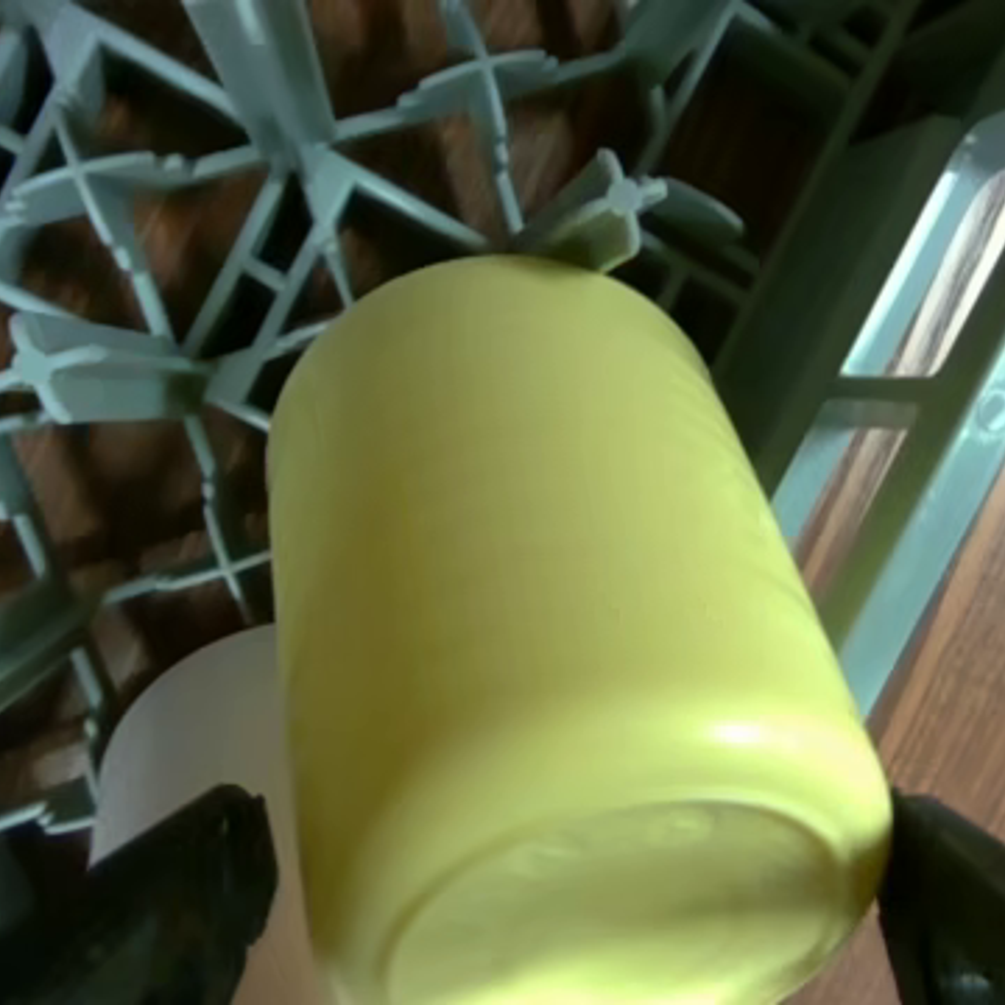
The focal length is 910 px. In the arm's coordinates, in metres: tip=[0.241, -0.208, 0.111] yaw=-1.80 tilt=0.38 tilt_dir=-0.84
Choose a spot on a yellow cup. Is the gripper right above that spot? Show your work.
Yellow cup: at (596, 808)
Spot straight below the gripper: (569, 832)
Offset right in the image ≈ -0.002 m
Offset up in the image ≈ 0.011 m
Image right, in the arm's axes = (cos(yaw), sin(yaw)) = (cos(-1.80), sin(-1.80)) = (-0.227, -0.974)
Image up, in the arm's axes = (-sin(yaw), cos(yaw)) = (0.974, -0.227)
Move = offset right * image right + offset up * image up = -0.002 * (-0.227, -0.974) + 0.011 * (0.974, -0.227) = (0.011, -0.001) m
New position = tip + move = (0.241, -0.208) + (0.011, -0.001) = (0.252, -0.209) m
Distance to move = sqrt(0.011^2 + (-0.001)^2) = 0.011 m
Lined up (within 0.02 m)? 0.011 < 0.02, so yes
